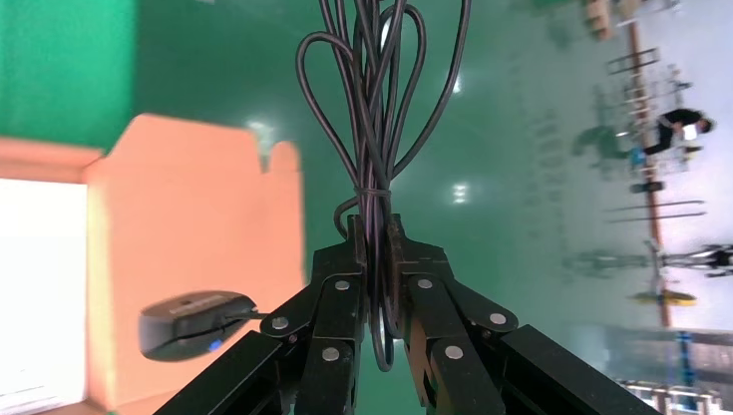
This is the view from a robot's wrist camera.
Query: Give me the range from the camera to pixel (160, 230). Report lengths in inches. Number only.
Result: 17.4
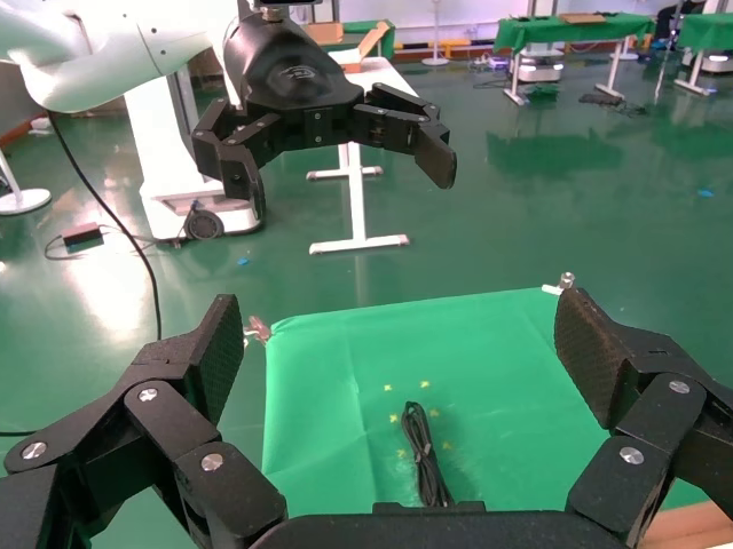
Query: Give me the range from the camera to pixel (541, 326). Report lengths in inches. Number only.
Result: 36.5
